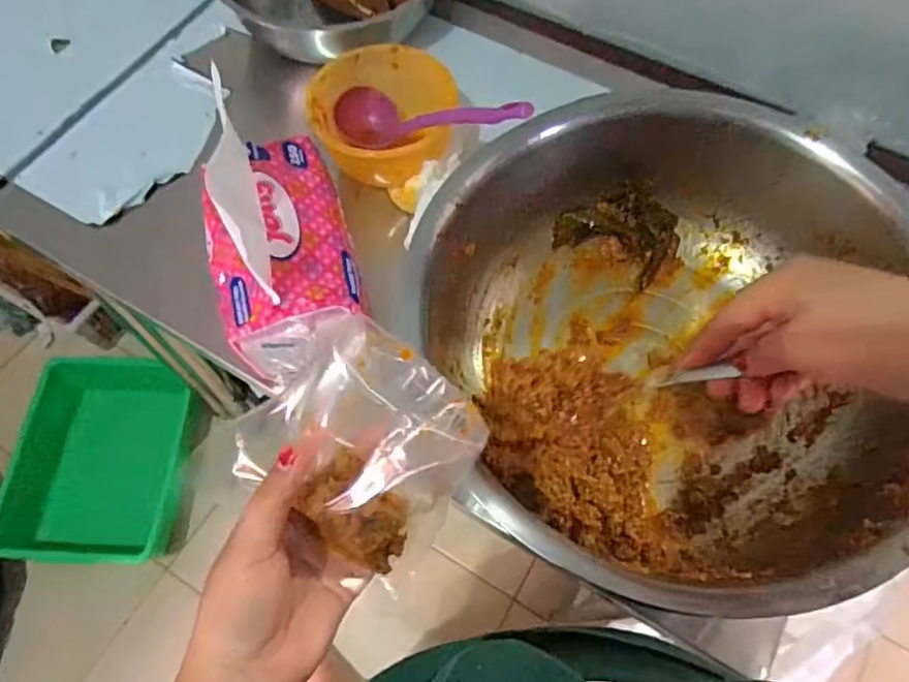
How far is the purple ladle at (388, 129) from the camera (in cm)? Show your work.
Opposite edges: (333, 114), (533, 114)
Physical size ≈ 18.4 cm
Size in the image = 533 - 333 = 200 px
Focal length ≈ 630 px
Distance from the camera = focal length · physical size / size in the image = 630 · 18.4 / 200 = 58.0 cm
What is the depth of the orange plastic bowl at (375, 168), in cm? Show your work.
Opposite edges: (305, 102), (461, 102)
Physical size ≈ 15.2 cm
Size in the image = 461 - 305 = 156 px
Distance from the camera = focal length · physical size / size in the image = 630 · 15.2 / 156 = 61.4 cm
